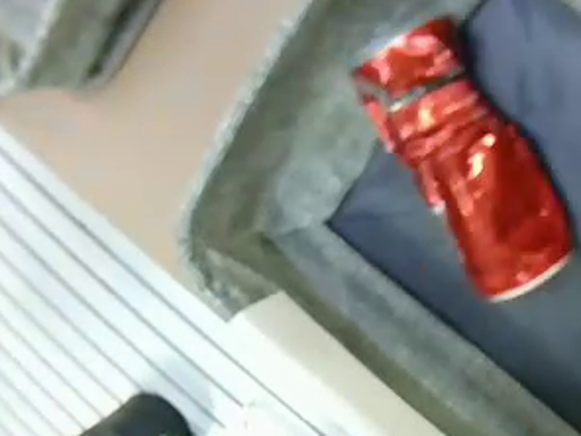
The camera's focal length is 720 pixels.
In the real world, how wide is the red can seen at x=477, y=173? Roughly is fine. Approx. 0.05m
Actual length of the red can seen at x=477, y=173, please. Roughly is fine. Approx. 0.12m
